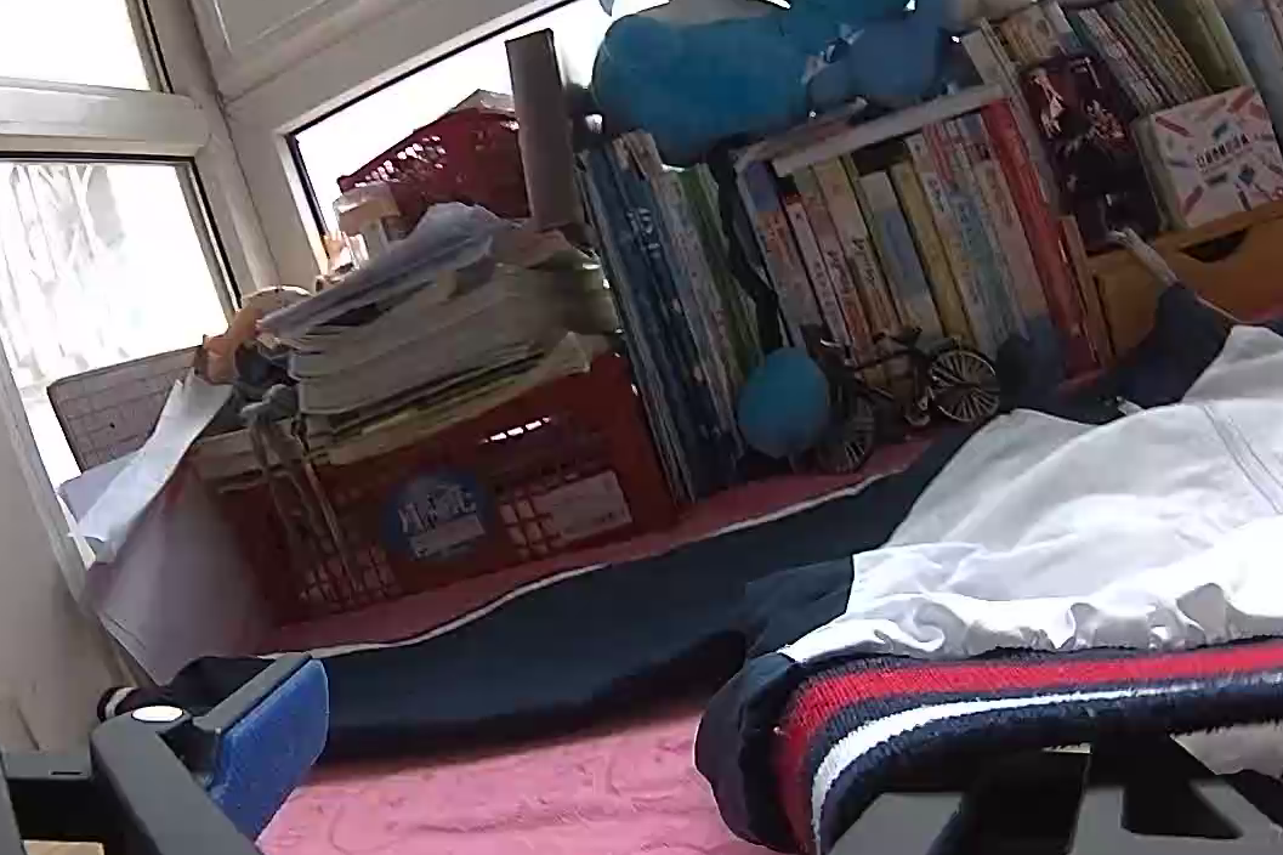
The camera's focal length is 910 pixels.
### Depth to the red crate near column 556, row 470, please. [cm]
Its depth is about 68.9 cm.

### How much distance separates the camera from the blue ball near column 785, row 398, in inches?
24.8 in or so.

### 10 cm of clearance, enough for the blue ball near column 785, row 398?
Yes.

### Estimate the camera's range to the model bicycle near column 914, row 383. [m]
Depth: 0.645 m.

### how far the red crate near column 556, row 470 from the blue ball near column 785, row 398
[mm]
180 mm or so.

